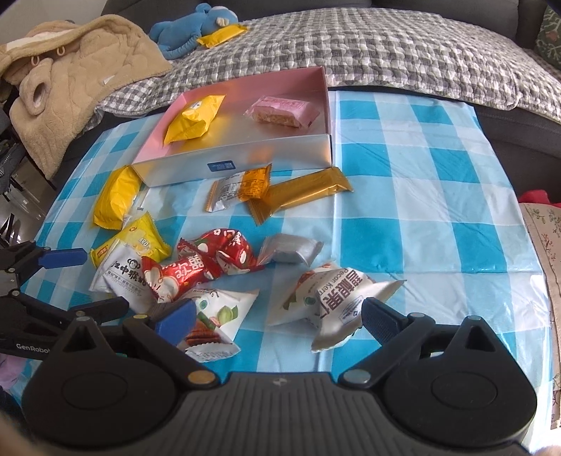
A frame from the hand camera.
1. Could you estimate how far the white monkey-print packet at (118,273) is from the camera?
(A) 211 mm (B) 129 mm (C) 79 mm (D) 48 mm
(A)
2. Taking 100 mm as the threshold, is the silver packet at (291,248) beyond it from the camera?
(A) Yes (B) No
(A)
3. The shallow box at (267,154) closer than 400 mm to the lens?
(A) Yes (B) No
(A)
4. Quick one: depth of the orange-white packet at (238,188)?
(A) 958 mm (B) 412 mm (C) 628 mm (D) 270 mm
(D)
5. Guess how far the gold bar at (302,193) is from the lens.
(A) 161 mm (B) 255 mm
(B)
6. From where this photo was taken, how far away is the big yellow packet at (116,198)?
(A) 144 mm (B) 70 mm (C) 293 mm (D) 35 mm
(C)
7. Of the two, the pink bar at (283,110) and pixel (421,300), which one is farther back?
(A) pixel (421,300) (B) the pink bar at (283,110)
(B)
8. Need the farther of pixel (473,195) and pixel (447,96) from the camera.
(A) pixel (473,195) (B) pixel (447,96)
(B)
